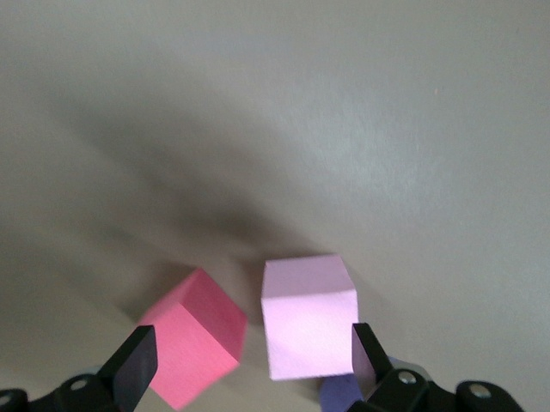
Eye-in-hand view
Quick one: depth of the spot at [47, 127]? 0.244 metres
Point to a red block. [193, 339]
